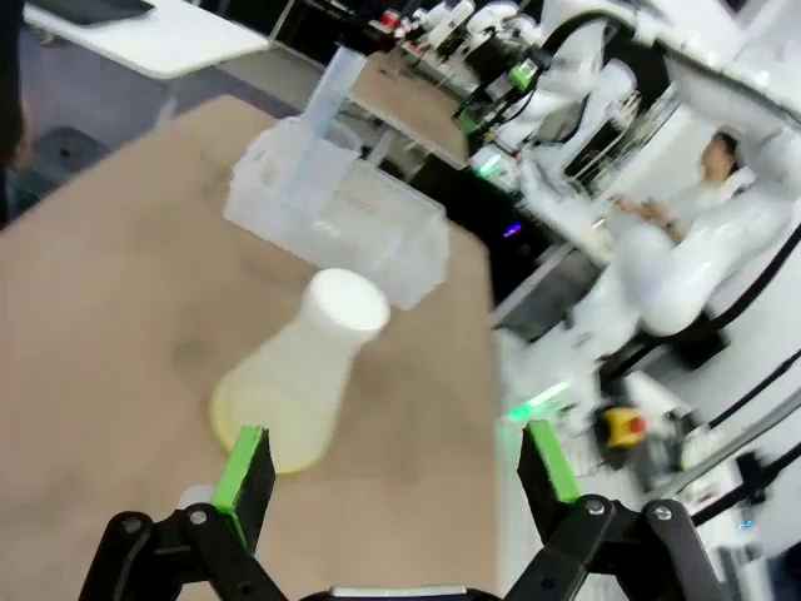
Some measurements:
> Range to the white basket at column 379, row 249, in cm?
53.0 cm
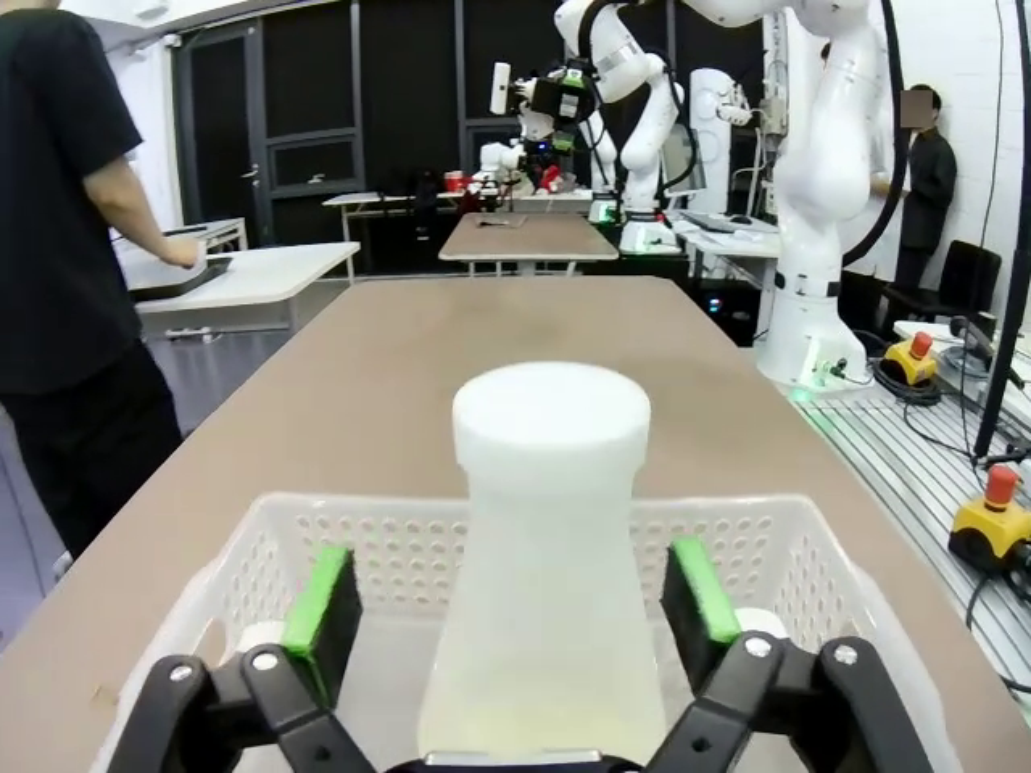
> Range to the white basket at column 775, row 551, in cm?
26.9 cm
